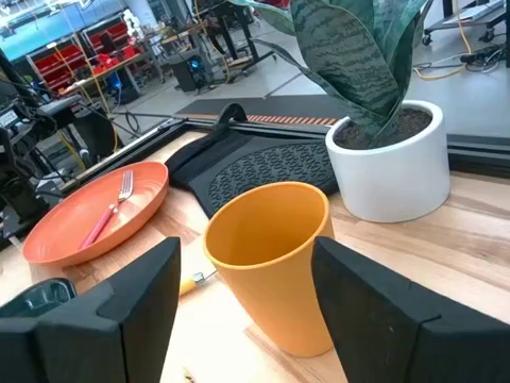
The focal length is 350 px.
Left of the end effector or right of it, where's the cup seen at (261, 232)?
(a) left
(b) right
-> (b) right
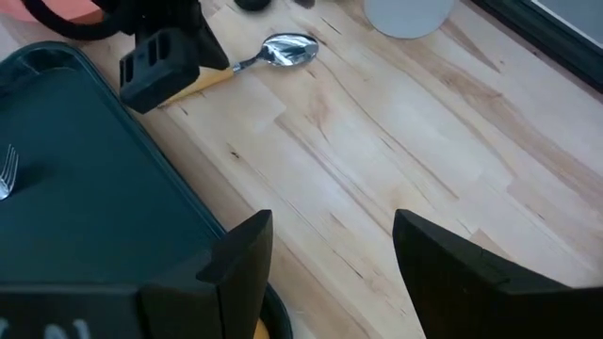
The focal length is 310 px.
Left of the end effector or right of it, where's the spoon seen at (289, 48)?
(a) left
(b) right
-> (a) left
